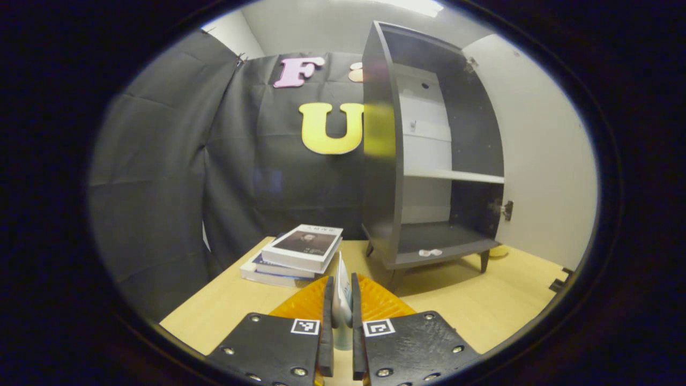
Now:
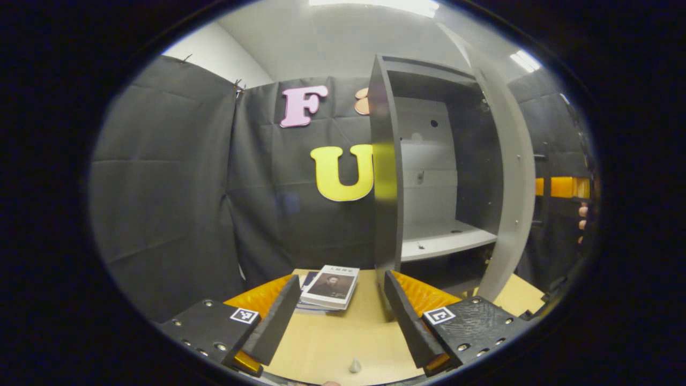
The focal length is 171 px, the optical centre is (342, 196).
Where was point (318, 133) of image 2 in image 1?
[309, 93]
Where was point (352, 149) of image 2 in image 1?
[342, 106]
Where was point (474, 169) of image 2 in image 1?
[468, 119]
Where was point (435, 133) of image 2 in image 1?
[426, 93]
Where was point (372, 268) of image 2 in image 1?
[357, 238]
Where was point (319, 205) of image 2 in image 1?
[301, 156]
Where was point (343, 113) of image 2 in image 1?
[336, 79]
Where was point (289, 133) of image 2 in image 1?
[281, 92]
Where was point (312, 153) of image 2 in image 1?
[300, 108]
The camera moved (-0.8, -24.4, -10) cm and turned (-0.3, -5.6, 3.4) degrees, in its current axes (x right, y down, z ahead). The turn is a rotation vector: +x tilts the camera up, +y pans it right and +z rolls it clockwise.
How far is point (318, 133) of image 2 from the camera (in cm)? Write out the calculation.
Match in image 1: (309, 93)
Lens distortion: too large to triangulate
Depth ≈ 88.5 cm
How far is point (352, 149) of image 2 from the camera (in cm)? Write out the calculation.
Match in image 1: (342, 106)
Lens distortion: too large to triangulate
Depth ≈ 86.1 cm
